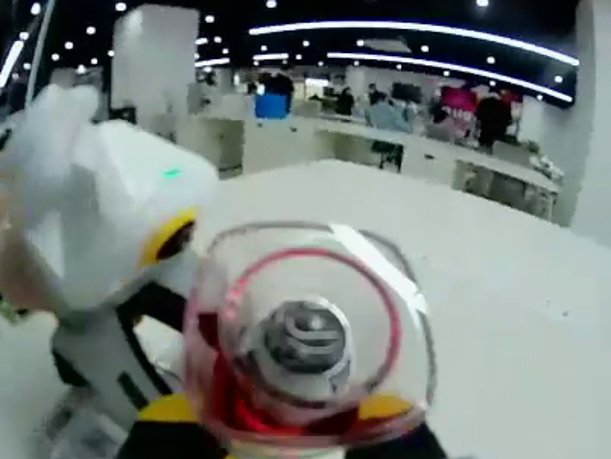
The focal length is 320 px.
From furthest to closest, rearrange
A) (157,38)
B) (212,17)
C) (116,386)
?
(212,17)
(157,38)
(116,386)

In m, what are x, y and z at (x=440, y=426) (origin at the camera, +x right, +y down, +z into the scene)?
(0.101, 0.139, 0.183)

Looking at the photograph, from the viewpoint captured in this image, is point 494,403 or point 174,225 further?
point 494,403

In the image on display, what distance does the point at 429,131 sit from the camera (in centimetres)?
383.4

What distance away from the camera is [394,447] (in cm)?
6.8

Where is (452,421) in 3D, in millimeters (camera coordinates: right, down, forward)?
(112, 139, 186)

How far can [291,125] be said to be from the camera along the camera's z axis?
2713 millimetres

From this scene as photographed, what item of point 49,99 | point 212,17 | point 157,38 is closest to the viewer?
point 49,99

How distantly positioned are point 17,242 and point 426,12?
4.987 meters

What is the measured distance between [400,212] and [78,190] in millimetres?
605

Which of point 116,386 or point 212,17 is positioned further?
point 212,17

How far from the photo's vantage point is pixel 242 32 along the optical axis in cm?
486.1

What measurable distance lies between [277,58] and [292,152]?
11.008 feet

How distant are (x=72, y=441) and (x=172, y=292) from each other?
112 mm

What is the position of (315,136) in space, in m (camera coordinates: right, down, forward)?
(0.092, -0.810, 2.670)

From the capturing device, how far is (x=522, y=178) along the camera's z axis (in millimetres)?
1824

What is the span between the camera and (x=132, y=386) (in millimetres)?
102

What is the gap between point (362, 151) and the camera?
3.383 metres

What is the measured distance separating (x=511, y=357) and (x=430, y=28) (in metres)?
4.962

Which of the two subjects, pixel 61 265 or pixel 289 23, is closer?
pixel 61 265

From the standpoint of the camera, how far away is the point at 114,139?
0.293 feet

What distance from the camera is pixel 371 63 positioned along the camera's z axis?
491.4 centimetres

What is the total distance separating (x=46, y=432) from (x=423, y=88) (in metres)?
5.816
